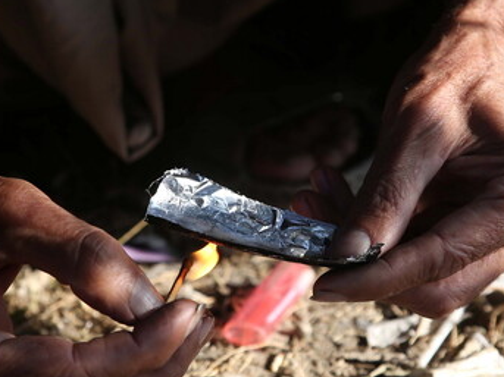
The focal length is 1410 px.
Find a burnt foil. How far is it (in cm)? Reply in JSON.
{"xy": [243, 222], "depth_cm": 55.5}
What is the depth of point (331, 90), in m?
0.912
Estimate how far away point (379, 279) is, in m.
0.545
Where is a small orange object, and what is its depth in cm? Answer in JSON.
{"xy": [268, 304], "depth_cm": 70.6}
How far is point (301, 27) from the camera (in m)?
0.921
